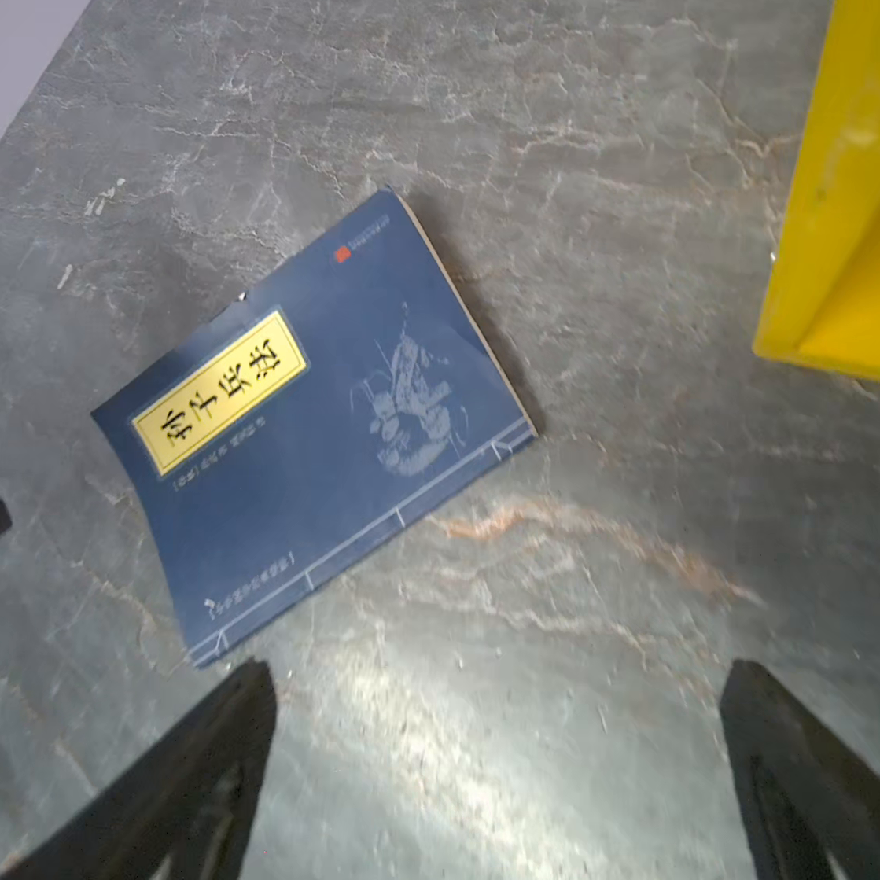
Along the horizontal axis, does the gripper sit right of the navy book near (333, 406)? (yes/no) yes
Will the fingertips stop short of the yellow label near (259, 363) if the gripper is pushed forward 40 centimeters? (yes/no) no
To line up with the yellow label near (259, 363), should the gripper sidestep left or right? left
